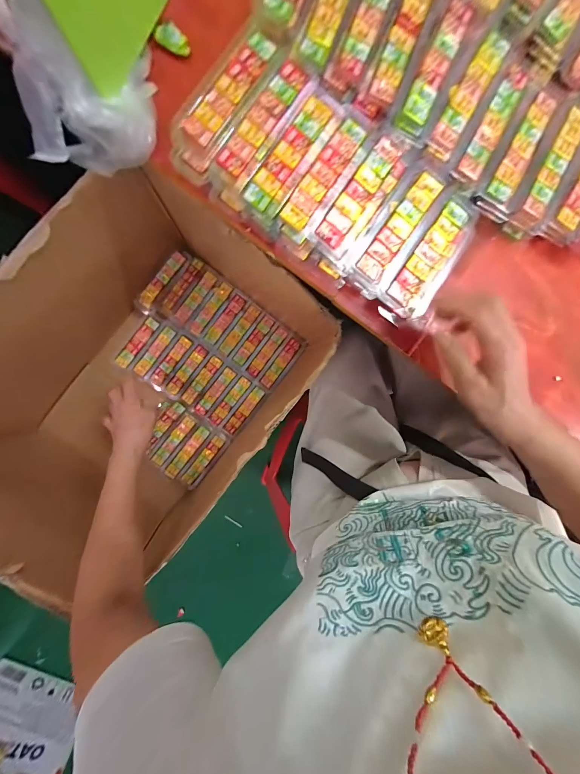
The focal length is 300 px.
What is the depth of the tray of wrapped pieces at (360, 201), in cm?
31.2
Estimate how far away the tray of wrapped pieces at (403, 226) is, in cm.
32.1
